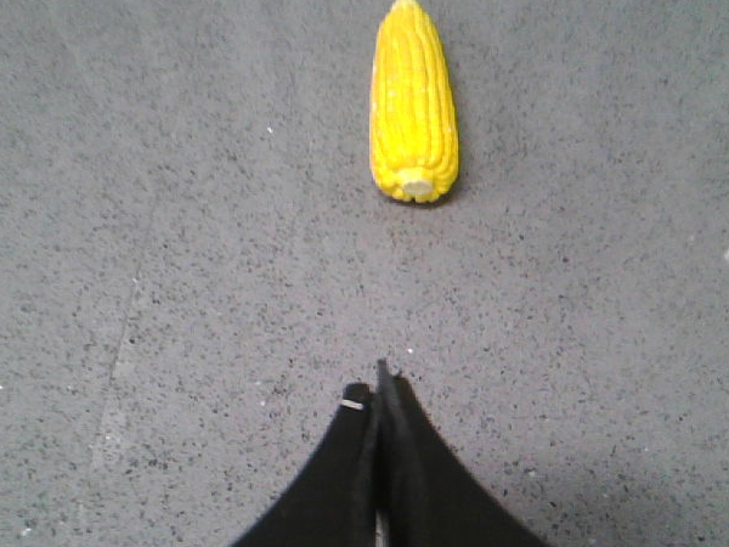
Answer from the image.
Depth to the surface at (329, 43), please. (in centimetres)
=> 44.6
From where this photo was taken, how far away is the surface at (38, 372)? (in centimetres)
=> 30.4
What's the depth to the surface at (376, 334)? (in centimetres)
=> 31.0
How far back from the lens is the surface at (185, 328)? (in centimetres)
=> 31.5
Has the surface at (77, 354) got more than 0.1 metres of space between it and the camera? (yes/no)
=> Yes.
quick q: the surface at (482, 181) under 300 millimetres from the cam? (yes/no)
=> No.
